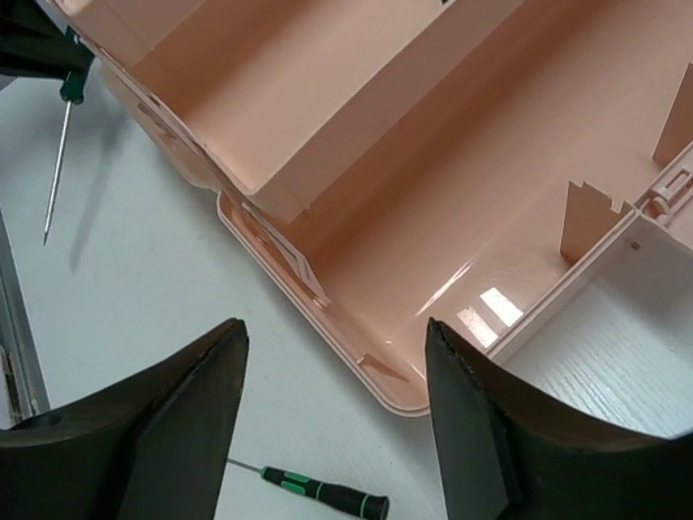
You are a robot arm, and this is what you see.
<question>What's the range from the camera to pixel column 469, row 405? Tell me briefly.</question>
<answer>Maybe 9.3 centimetres.</answer>
<question>Report the depth value at pixel column 61, row 398. Tell me briefly.</question>
<answer>About 47.7 centimetres.</answer>
<question>If I drew a straight line from pixel column 378, row 233 to pixel column 138, row 459, how long would it be? Tell me briefly.</question>
<answer>Approximately 36.2 centimetres.</answer>
<question>Please tell me the depth of pixel column 138, row 459 as seen from the camera. Tell me briefly.</question>
<answer>It's 7.6 centimetres away.</answer>
<question>the depth at pixel column 502, row 396? Tell me briefly.</question>
<answer>Somewhere near 8.7 centimetres.</answer>
